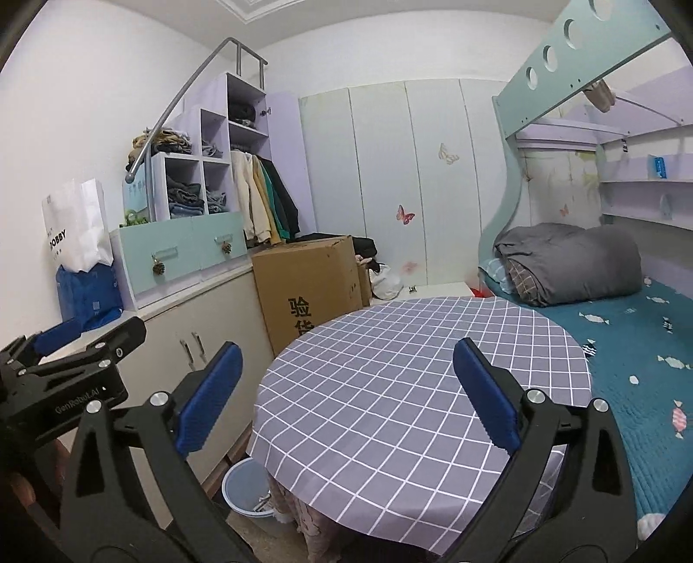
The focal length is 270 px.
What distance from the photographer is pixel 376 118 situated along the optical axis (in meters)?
1.61

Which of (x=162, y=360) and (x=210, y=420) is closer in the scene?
(x=210, y=420)

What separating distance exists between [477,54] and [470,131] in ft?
2.24

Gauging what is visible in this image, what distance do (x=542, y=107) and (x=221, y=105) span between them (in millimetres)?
1691

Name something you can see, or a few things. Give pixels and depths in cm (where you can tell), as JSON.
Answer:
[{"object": "bunk bed", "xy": [607, 312]}, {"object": "grey checked cloth", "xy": [416, 381], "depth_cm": 36.0}]

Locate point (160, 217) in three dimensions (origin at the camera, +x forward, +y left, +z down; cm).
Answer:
(87.5, 76.1, -20.1)

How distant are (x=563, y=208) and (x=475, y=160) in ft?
2.48

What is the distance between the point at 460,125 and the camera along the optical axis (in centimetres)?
149.6

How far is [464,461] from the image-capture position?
0.20 meters

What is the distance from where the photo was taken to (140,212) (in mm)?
870

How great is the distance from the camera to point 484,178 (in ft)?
5.07

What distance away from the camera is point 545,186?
1429 mm

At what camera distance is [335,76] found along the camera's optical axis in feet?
5.21

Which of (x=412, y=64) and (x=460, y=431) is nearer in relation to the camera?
(x=460, y=431)

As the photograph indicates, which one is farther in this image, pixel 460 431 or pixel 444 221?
pixel 444 221

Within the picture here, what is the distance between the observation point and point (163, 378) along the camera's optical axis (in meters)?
0.68

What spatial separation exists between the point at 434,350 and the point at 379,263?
4.599 ft

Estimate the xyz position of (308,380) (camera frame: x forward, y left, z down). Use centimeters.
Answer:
(40.5, 6.5, 18.4)
